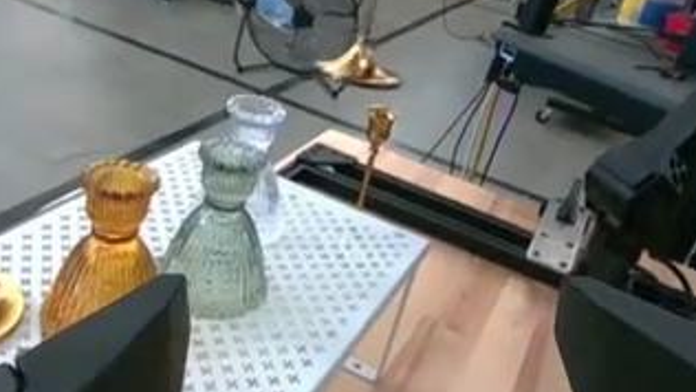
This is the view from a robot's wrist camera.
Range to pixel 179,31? 138.7 in.
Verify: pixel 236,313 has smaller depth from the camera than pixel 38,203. Yes.
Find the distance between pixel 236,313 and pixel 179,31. 130.6 in.
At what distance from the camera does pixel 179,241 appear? 15.9 in.
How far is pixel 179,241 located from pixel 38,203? 72.5 in.
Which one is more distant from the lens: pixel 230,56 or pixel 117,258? Pixel 230,56.
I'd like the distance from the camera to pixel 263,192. 19.7 in.
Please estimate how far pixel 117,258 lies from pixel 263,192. 6.7 in.
